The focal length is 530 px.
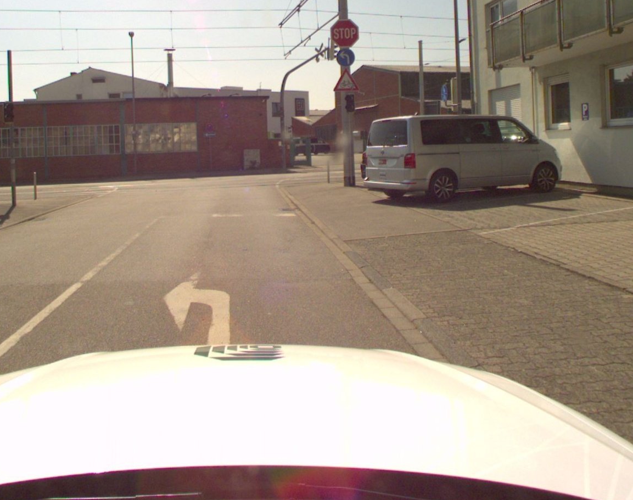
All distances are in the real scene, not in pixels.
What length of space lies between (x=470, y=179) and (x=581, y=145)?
10.6 ft

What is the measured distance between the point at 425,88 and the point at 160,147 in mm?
26397

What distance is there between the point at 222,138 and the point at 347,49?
20789mm

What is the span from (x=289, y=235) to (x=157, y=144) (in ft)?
91.7

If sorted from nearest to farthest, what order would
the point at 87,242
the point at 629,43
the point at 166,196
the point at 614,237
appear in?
1. the point at 614,237
2. the point at 87,242
3. the point at 629,43
4. the point at 166,196

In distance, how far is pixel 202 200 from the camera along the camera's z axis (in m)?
15.4

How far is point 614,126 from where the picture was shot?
12353mm

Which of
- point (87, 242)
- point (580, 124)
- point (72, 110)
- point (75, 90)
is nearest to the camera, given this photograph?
point (87, 242)

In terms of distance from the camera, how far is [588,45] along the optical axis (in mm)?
12036

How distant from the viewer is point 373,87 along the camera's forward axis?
171 ft

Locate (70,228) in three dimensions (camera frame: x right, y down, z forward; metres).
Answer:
(-5.02, -0.38, 10.29)

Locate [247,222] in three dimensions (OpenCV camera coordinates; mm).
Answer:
(-1463, -554, 10897)

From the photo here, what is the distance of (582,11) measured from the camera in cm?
1096

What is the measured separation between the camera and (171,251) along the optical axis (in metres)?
7.72

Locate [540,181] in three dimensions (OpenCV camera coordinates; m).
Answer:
(5.18, -1.71, 13.65)

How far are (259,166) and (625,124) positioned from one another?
2659 cm

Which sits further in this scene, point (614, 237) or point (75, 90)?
point (75, 90)

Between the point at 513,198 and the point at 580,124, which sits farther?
the point at 580,124

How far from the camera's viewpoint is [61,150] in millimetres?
32925

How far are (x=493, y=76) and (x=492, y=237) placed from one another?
11.0 m

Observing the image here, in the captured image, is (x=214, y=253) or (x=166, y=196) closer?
(x=214, y=253)

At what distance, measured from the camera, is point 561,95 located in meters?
14.9

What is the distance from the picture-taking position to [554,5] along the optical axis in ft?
38.3
